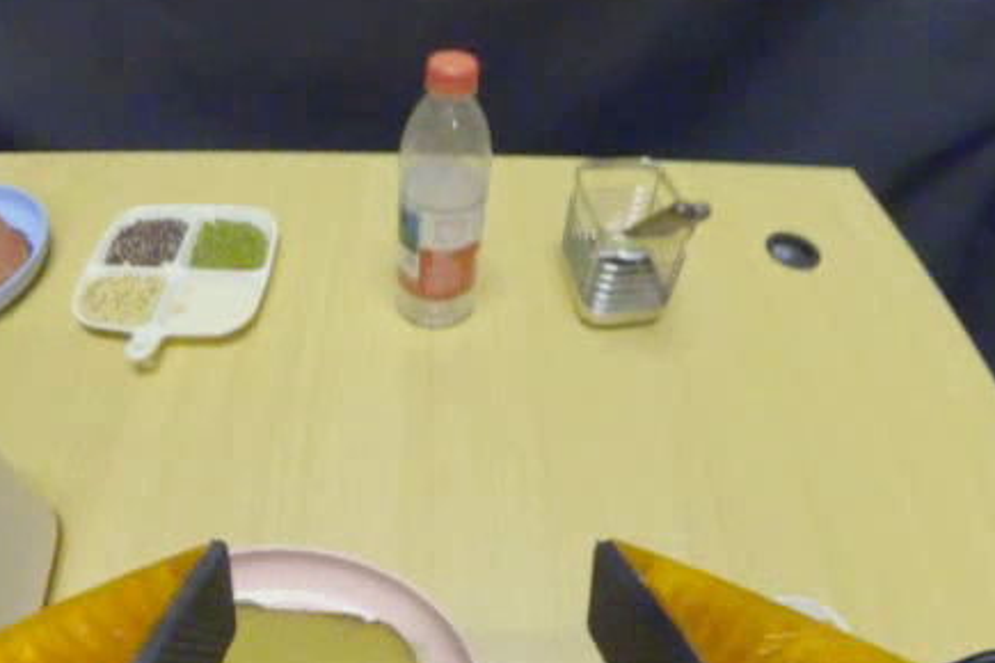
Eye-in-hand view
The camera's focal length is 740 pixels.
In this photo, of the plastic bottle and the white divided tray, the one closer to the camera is the plastic bottle.
